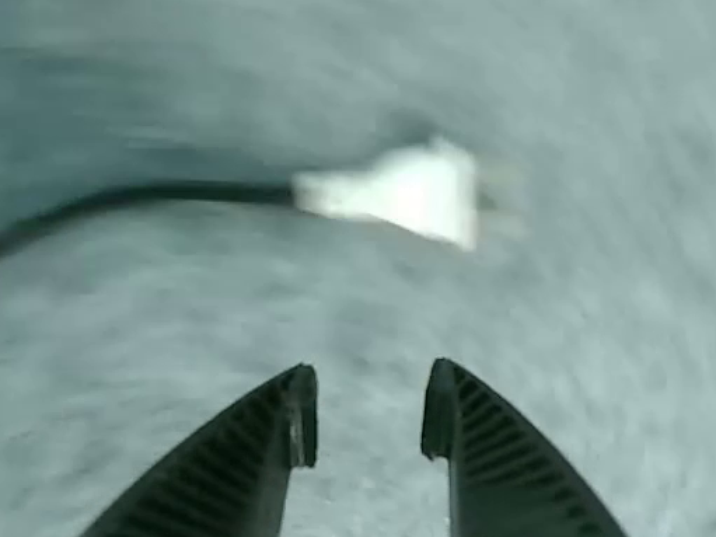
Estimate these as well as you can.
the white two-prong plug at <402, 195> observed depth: 16.1 centimetres
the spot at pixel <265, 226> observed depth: 16.0 centimetres
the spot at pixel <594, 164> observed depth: 16.4 centimetres
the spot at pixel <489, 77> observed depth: 15.8 centimetres
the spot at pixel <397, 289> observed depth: 16.6 centimetres
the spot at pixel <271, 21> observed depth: 15.1 centimetres
